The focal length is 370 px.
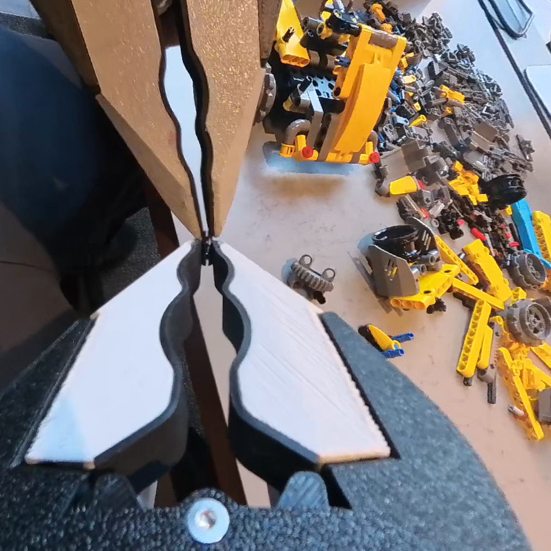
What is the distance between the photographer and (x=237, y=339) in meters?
0.106

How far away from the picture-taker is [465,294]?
339 millimetres

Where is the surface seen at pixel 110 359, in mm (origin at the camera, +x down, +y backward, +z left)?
(19, -77, 37)

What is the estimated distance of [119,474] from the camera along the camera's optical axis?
5.7 cm

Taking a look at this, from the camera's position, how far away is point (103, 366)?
75 mm

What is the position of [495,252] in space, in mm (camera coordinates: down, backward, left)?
(-19, -393, -199)

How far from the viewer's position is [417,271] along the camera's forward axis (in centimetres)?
27.1

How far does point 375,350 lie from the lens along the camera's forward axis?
9.1 centimetres

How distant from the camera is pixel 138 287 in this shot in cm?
10.1

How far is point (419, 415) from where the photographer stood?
0.077 m

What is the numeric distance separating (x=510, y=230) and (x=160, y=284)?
0.425 meters

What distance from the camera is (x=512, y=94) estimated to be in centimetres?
57.3

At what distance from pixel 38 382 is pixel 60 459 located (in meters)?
0.020

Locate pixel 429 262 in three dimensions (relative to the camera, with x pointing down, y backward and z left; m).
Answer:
(-0.008, -0.283, -0.102)
